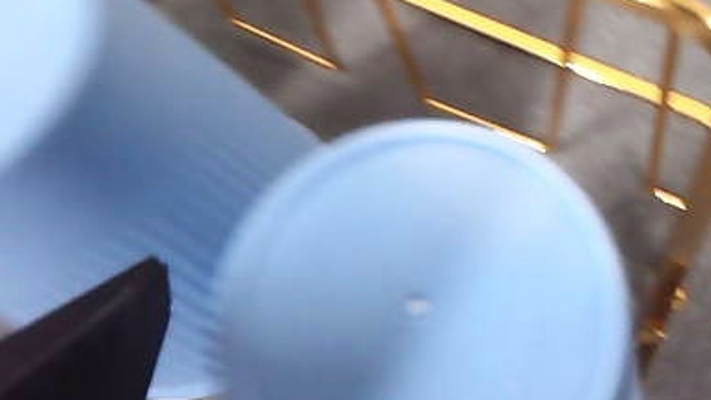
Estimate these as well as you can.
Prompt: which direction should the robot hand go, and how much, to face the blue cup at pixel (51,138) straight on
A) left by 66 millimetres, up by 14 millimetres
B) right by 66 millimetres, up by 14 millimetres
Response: A

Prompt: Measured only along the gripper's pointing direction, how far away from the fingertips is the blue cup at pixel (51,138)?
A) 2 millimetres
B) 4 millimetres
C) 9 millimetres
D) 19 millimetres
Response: D

